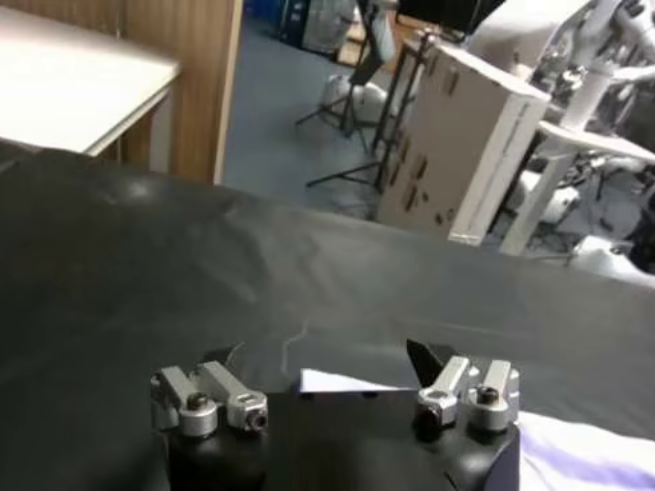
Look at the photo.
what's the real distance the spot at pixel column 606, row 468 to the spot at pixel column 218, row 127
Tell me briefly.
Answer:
Straight line: 34.1 inches.
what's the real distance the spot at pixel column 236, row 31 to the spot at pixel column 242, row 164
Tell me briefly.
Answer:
Straight line: 66.2 inches.
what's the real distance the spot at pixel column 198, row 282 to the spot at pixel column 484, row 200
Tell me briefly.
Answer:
Straight line: 42.7 inches.
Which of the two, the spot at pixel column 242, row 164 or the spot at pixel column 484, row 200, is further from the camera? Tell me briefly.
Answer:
The spot at pixel column 242, row 164, I'd say.
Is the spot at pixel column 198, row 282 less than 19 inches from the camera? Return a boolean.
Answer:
True
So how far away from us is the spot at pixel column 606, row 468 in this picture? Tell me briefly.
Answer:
Somewhere near 11.1 inches.
